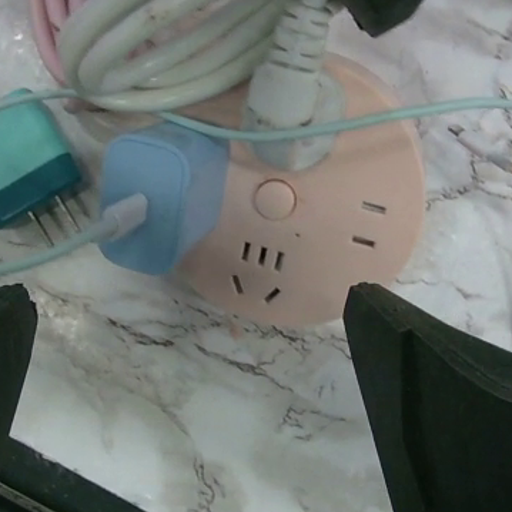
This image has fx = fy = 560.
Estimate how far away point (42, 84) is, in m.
0.24
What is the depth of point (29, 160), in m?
0.22
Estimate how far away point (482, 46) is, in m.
0.25
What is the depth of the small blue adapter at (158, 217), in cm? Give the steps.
Actual span: about 4.7 cm
Opposite edges: (151, 274), (171, 124)
Span in the image = sqrt((171 - 151)^2 + (274 - 124)^2) = 151 px
Depth = focal length * actual span / span in the image = 560 * 4.7 / 151 = 17.4 cm
